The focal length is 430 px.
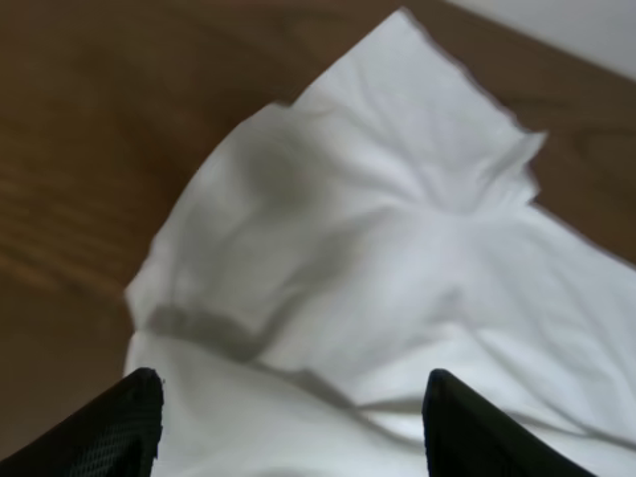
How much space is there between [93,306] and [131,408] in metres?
0.19

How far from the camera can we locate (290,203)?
300 millimetres

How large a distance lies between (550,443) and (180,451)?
0.807ft

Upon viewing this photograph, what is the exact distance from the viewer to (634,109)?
44.6 cm

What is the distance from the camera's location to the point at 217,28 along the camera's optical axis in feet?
1.08

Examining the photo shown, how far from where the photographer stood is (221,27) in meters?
0.33

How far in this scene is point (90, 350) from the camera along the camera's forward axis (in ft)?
0.77

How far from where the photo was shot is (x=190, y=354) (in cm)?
25.0

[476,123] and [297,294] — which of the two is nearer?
[297,294]

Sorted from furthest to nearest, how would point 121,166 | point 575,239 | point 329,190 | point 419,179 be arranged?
point 575,239
point 419,179
point 329,190
point 121,166

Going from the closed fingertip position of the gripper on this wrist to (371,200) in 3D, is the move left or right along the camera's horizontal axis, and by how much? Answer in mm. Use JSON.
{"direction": "right", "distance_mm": 47}

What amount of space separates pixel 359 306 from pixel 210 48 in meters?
0.22

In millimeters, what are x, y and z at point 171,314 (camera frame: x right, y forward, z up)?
(-88, 253, -46)

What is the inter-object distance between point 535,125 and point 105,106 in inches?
14.11

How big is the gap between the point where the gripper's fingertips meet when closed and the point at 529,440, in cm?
4.9

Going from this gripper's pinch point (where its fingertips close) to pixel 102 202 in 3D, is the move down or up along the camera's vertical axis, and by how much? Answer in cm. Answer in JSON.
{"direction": "up", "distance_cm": 5.7}

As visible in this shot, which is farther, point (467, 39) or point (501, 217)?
point (467, 39)

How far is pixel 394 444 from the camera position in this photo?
0.886 ft

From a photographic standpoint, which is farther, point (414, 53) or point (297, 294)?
point (414, 53)

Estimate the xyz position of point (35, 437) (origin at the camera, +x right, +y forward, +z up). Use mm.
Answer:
(-148, 213, -105)

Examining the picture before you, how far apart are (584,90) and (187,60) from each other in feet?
1.23

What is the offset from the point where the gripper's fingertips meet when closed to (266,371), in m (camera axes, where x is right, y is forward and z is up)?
(-0.024, 0.165, -0.047)

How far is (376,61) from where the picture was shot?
36.5 cm

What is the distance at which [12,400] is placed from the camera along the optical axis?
8.46 inches

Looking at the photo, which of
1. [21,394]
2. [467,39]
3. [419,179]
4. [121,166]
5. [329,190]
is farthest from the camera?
[467,39]

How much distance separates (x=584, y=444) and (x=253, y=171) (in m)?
0.30

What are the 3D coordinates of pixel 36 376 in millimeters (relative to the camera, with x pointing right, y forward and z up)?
(-153, 222, -75)
